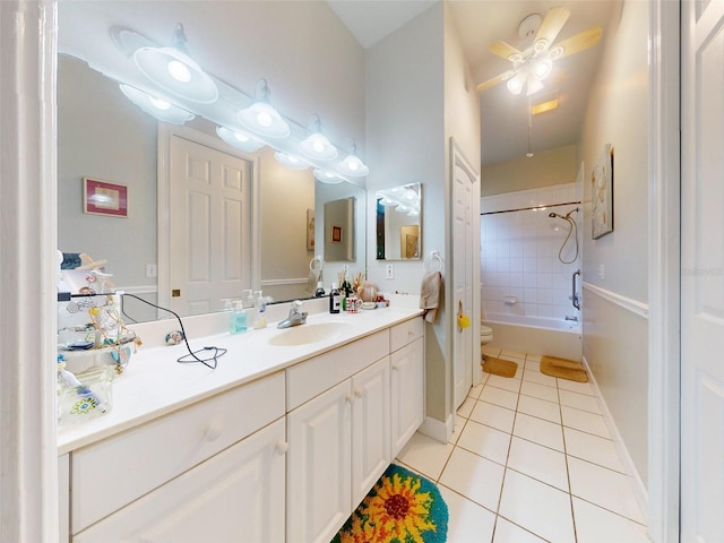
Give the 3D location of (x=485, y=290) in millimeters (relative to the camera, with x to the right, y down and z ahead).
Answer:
(1879, 283, 4020)

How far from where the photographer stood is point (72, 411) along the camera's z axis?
0.51m

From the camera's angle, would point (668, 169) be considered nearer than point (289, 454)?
No

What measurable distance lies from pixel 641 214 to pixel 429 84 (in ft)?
4.50

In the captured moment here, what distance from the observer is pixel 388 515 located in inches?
47.1

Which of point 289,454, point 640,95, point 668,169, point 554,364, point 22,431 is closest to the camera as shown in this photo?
point 22,431

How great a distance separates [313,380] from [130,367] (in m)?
0.56

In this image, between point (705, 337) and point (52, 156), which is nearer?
point (52, 156)

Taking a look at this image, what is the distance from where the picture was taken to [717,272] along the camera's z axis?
2.74ft

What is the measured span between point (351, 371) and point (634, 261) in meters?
1.51

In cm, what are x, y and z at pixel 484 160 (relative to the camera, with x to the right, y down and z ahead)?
(178, -162, 385)

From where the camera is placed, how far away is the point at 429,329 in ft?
5.77

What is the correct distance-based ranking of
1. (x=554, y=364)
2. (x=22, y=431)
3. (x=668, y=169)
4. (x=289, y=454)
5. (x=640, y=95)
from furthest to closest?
1. (x=554, y=364)
2. (x=640, y=95)
3. (x=668, y=169)
4. (x=289, y=454)
5. (x=22, y=431)

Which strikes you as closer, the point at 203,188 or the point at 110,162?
the point at 110,162

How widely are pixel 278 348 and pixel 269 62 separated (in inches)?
58.2

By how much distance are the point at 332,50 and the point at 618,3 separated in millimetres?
1750

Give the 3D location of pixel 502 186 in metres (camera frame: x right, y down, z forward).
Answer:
(2.06, -1.25, 3.87)

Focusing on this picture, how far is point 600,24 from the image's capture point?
1821 mm

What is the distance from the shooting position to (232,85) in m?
1.25

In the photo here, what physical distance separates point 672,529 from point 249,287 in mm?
2015

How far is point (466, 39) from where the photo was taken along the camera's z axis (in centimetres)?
192

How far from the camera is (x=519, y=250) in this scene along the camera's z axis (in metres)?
3.78

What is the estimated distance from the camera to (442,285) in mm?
1697
